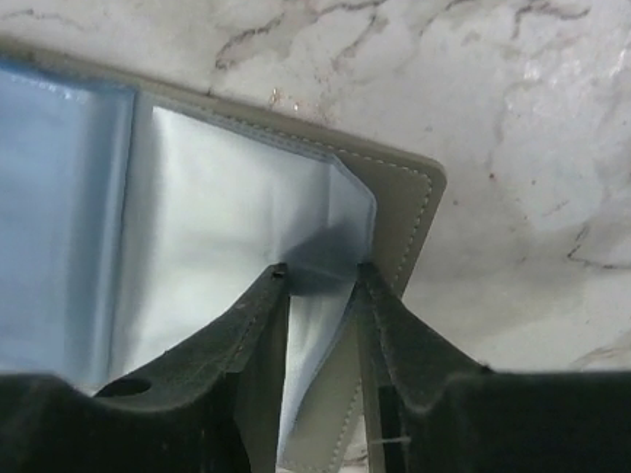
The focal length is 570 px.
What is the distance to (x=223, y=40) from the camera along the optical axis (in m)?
0.129

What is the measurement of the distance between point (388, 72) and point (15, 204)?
0.323 ft

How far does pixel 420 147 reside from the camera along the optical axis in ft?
0.442

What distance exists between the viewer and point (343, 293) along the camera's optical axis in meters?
0.156

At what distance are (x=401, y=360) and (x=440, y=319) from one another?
77 mm

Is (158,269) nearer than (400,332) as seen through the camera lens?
No

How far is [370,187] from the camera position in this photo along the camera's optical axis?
141mm

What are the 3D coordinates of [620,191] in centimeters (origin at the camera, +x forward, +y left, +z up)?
(13.2, -7.3, 1.1)

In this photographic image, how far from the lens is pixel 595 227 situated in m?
0.138

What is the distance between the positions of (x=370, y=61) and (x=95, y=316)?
0.104 meters

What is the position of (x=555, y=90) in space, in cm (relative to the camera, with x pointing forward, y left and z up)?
(12.3, -5.4, 3.3)

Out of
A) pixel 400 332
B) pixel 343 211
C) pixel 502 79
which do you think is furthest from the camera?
pixel 343 211

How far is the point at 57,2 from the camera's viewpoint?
13.1 cm

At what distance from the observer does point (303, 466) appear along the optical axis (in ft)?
0.643

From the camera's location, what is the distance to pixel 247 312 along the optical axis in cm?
11.2

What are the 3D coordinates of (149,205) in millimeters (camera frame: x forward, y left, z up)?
(151, 43, 8)

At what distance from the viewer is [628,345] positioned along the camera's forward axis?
6.03 inches

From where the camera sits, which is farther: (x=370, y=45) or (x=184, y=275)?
(x=184, y=275)

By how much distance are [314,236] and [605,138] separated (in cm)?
7.4

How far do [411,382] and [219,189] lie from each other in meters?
0.086

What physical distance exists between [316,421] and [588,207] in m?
0.105

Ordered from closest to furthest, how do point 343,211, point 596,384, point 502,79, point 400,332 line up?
point 596,384 → point 400,332 → point 502,79 → point 343,211
